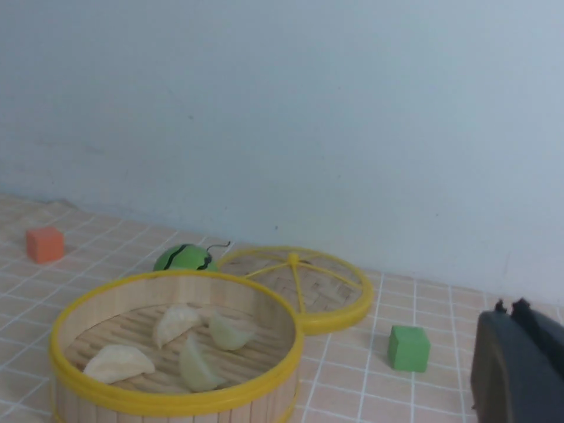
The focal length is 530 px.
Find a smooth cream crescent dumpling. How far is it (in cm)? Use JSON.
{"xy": [182, 318], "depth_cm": 56.4}
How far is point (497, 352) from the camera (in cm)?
9.4
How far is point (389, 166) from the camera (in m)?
0.749
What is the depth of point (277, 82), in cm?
74.5
